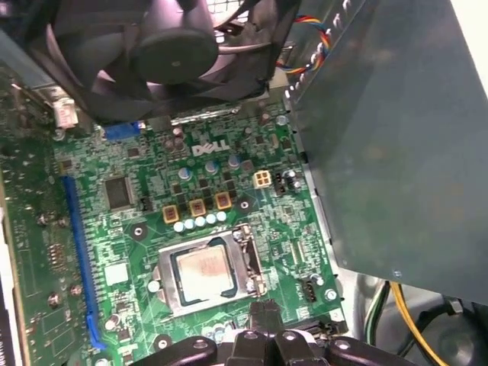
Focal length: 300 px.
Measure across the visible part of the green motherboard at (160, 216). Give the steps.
True span ≈ 18.0 cm
Edge pixels: (7, 239), (310, 195)
Span in the image = √((310 − 7)² + (239 − 195)²) = 306 px
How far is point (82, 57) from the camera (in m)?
0.121
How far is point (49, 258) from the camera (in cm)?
15.6
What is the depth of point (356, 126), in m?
0.161
